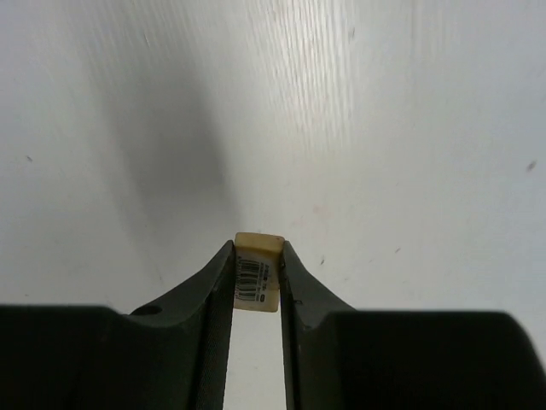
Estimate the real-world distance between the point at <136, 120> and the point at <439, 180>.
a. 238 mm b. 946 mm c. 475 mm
a
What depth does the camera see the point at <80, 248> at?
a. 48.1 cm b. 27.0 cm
b
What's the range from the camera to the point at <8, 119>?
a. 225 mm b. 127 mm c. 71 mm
a
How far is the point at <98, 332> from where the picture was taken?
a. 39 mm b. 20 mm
a
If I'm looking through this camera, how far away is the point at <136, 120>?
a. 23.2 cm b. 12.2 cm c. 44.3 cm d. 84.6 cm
a
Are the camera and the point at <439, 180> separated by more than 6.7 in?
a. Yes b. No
a
